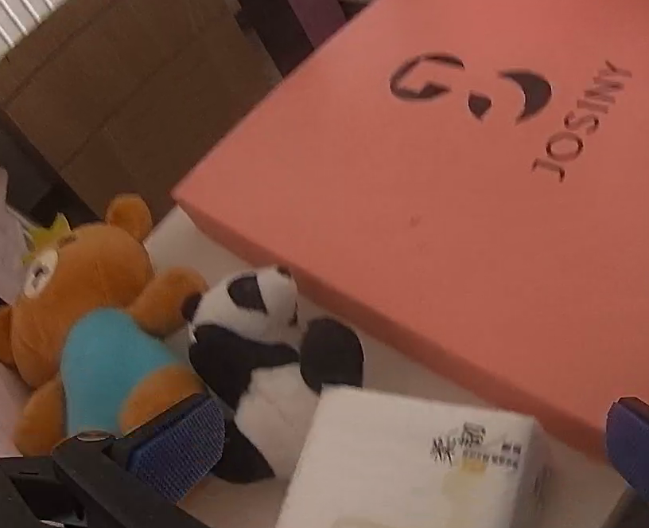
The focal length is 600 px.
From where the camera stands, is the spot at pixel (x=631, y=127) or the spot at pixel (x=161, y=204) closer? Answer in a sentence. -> In this photo, of the spot at pixel (x=631, y=127) and the spot at pixel (x=161, y=204), the one closer to the camera is the spot at pixel (x=631, y=127).
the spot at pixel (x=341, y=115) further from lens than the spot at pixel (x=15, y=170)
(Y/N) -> N
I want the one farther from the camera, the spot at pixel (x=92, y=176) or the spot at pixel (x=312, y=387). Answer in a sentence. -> Comparing the spot at pixel (x=312, y=387) and the spot at pixel (x=92, y=176), the more distant object is the spot at pixel (x=92, y=176).
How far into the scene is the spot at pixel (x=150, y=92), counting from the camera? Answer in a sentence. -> Seen from the camera, the spot at pixel (x=150, y=92) lies at a depth of 0.895 m.
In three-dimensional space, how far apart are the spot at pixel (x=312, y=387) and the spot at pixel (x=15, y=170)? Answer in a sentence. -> As the crow flies, the spot at pixel (x=312, y=387) to the spot at pixel (x=15, y=170) is 0.872 m.
